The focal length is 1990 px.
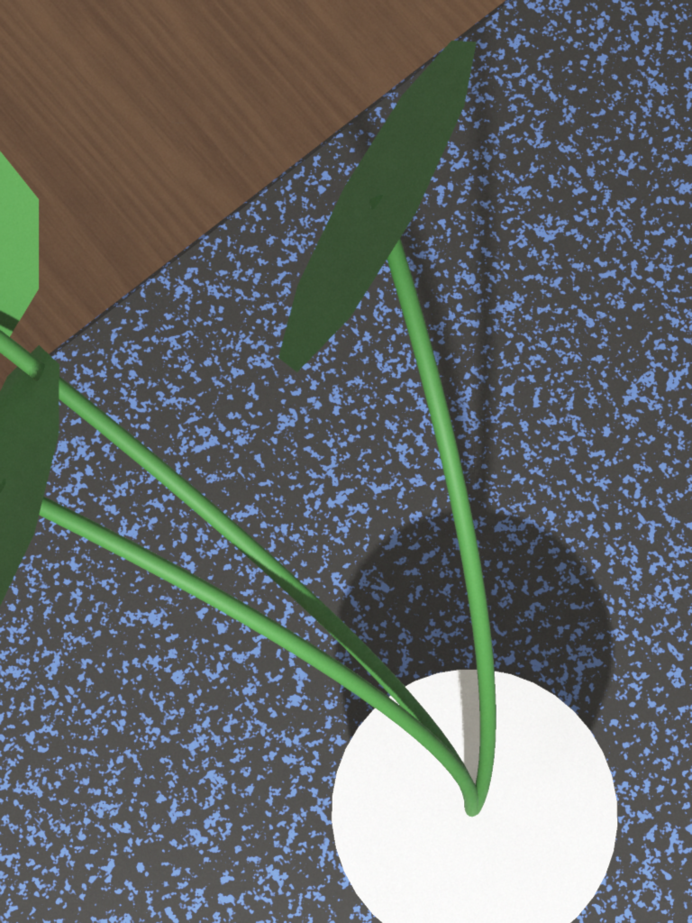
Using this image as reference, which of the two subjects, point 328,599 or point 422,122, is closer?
point 422,122

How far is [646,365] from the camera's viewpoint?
26.80 inches

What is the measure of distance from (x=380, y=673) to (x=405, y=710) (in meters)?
0.011

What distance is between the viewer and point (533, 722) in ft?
1.890

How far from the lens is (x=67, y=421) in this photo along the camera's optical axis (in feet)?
2.206

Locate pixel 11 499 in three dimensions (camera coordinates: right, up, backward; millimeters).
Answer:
(-68, -8, -404)

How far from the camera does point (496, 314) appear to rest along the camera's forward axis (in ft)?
2.246

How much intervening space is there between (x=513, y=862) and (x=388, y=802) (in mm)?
39

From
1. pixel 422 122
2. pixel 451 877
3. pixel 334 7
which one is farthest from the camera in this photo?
pixel 334 7

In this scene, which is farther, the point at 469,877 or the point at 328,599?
the point at 328,599

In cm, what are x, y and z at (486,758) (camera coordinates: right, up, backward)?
(3.5, -7.4, -49.8)

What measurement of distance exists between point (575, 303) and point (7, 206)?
312 millimetres

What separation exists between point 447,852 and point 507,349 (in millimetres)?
191

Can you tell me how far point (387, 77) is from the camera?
1363mm

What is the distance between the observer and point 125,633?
2.148ft

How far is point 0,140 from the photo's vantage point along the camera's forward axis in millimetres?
1347

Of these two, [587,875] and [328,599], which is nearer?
[587,875]

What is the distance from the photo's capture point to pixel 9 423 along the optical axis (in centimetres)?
43.3

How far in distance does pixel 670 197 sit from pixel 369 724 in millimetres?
233

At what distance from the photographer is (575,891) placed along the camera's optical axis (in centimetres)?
56.4

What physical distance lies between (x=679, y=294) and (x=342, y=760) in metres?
0.218

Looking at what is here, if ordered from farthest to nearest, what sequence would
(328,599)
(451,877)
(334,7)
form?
(334,7), (328,599), (451,877)

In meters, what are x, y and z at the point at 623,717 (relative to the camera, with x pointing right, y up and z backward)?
(0.091, -0.084, -0.651)
